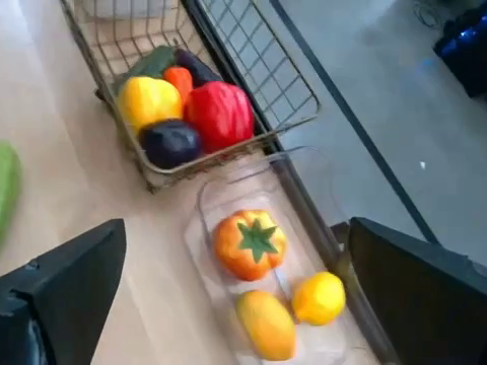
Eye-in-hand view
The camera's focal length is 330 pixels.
[INFO] claw alignment to the lemon at pixel column 319, row 299: Right 12 centimetres, down 19 centimetres.
[INFO] depth of the lemon at pixel column 319, row 299: 36 centimetres.
